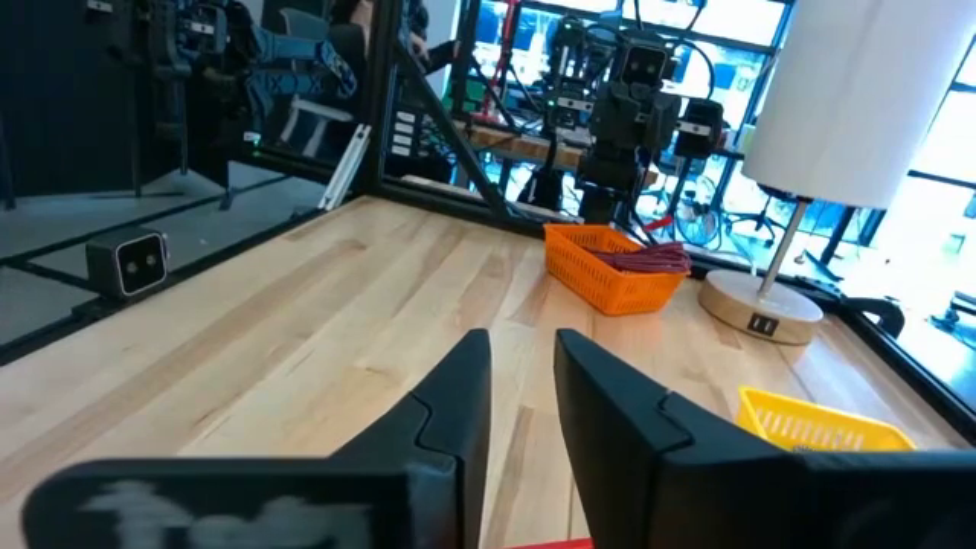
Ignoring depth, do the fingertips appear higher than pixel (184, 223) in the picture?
no
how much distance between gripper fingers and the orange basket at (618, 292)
44.3 centimetres
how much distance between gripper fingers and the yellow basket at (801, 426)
32.5 centimetres
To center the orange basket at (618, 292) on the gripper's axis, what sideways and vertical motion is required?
13.1 centimetres to the right, 14.9 centimetres down
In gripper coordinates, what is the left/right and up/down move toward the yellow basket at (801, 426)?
20.9 centimetres to the right, 16.3 centimetres down
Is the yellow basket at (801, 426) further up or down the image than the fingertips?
down
